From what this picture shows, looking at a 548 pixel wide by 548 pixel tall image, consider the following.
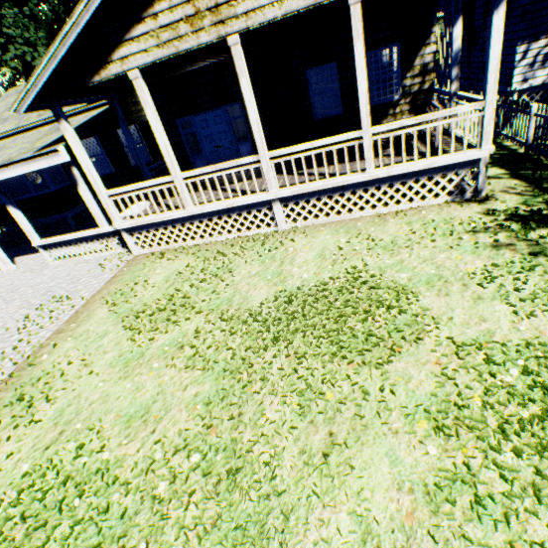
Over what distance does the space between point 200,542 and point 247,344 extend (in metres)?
2.72

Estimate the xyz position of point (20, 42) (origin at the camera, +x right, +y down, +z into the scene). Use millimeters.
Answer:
(-23224, -21164, 30128)

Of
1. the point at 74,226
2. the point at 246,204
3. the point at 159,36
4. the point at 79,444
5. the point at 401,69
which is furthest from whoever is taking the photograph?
the point at 74,226

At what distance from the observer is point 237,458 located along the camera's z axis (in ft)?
11.9

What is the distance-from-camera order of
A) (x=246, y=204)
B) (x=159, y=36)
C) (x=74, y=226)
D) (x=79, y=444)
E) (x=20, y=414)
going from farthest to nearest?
1. (x=74, y=226)
2. (x=246, y=204)
3. (x=159, y=36)
4. (x=20, y=414)
5. (x=79, y=444)

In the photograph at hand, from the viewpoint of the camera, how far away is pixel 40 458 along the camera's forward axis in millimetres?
4375

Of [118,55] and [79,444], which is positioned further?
[118,55]

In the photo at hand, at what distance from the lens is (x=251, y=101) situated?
7458mm

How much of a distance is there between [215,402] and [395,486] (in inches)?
97.2

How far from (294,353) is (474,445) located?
2.45 meters

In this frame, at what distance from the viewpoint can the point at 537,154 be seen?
347 inches

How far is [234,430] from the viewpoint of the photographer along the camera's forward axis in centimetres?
397

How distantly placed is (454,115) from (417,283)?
6344mm

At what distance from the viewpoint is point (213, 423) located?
13.6 feet

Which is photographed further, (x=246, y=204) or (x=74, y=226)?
(x=74, y=226)

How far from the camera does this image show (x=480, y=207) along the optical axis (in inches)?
286

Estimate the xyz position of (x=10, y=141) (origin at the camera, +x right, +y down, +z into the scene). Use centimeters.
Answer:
(-997, -499, 1231)

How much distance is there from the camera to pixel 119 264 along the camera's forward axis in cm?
1006

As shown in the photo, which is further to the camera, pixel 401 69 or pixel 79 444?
pixel 401 69

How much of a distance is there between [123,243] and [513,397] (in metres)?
11.9

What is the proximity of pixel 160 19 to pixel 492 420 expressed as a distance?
9.11 m

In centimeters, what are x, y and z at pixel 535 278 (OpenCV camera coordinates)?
(408, 8, 491)

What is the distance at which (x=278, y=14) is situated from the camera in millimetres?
6543
